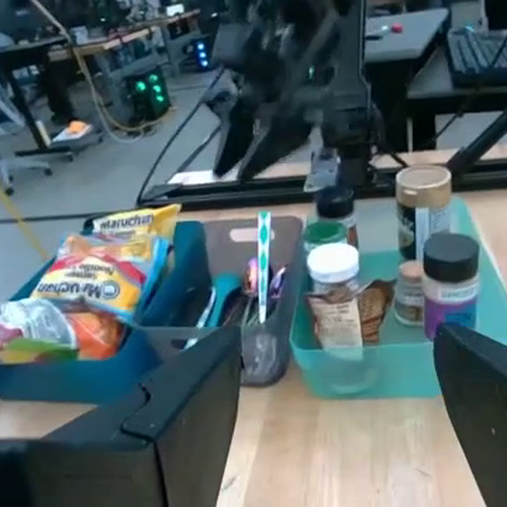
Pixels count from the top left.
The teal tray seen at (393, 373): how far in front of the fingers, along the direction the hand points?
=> 8.6 inches
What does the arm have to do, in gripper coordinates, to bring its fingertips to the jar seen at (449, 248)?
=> Right by 4.6 inches, then down by 2.5 inches, then forward by 9.9 inches
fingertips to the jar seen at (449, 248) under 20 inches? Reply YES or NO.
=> YES
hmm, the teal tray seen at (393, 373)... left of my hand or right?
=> Right
